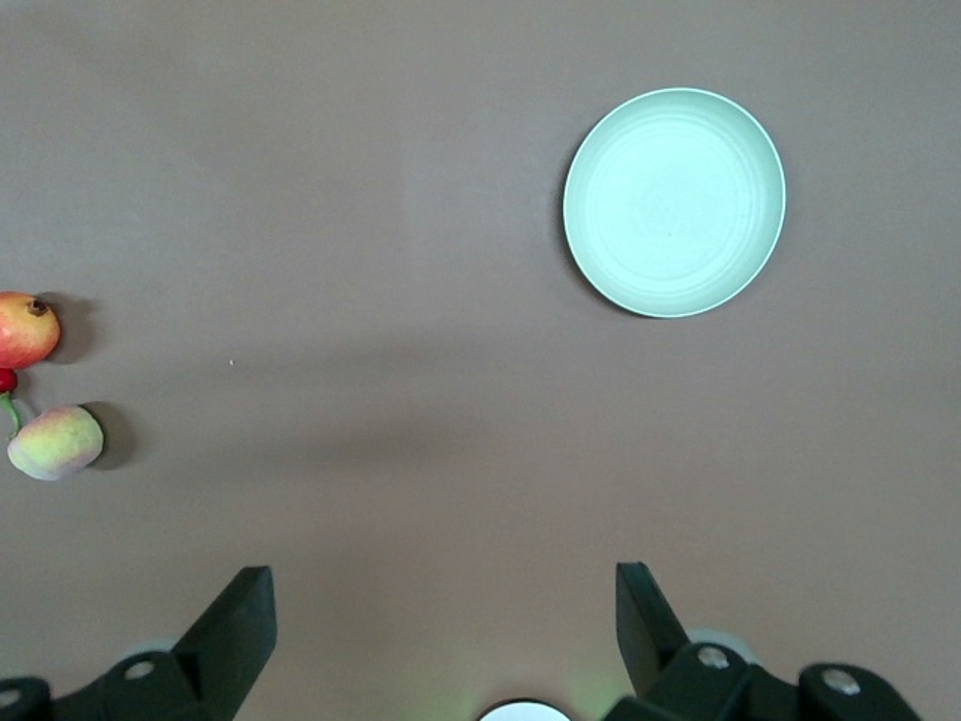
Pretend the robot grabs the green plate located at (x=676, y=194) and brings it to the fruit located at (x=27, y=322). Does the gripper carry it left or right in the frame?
left
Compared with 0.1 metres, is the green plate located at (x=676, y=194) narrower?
no
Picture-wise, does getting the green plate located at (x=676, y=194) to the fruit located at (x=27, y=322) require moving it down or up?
down
